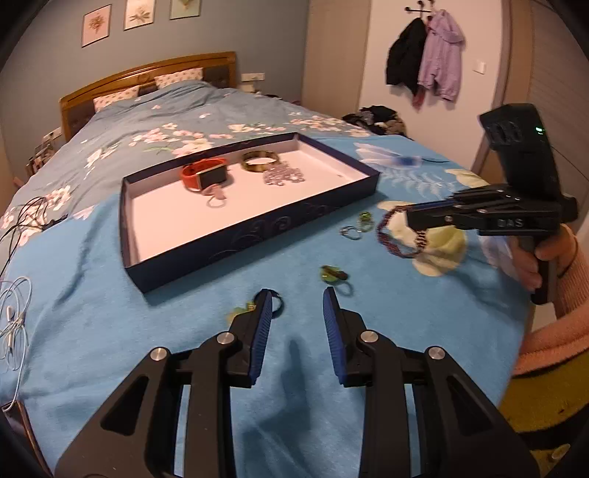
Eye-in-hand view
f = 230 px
measured depth of the spot at (306,62)	2.074 m
distance camera to the spot at (172,135)	0.639 m
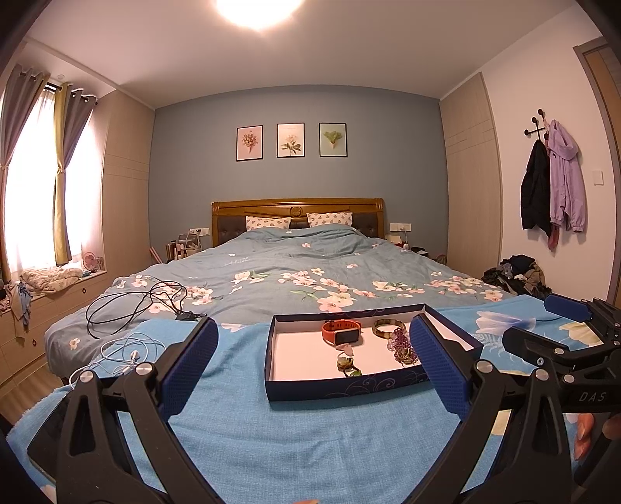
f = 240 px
measured depth of the spot at (329,92)	2.274 m
distance camera to the spot at (420,235)	2.533 m
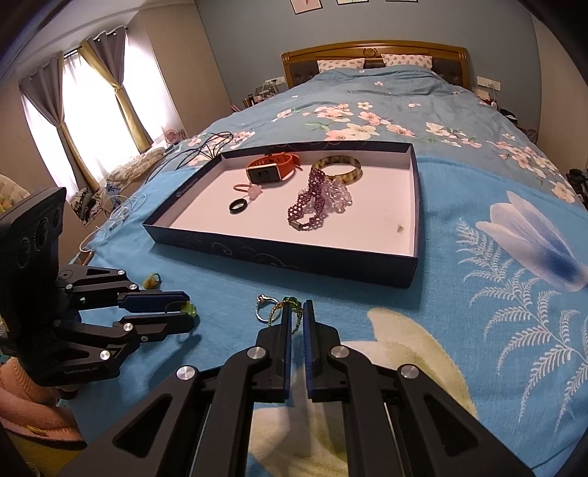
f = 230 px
measured depth of the spot at (179,96)	1.764 m
distance camera to the spot at (276,214)	0.230 m
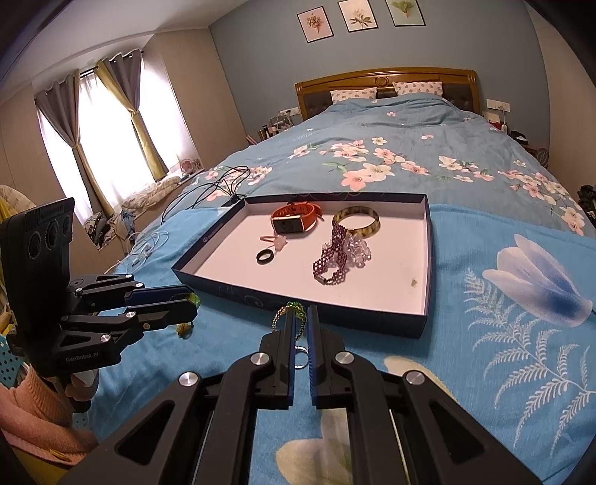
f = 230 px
measured depth of the spot at (177,294)	0.164 m
distance camera to the spot at (290,355)	0.083 m
